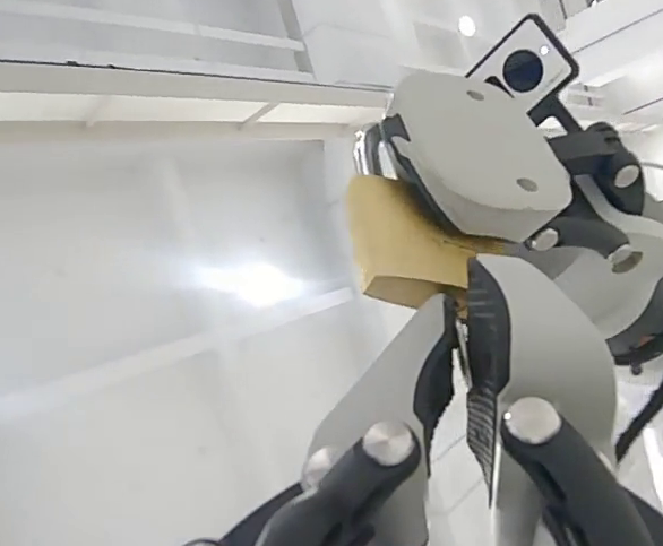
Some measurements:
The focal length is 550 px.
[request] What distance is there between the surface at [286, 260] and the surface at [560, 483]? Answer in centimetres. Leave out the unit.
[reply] 378.0
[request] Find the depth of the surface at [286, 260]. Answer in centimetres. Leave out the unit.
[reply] 383.9
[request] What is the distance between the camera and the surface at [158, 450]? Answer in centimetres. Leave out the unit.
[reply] 308.9
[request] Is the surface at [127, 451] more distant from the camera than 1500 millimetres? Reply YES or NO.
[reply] YES
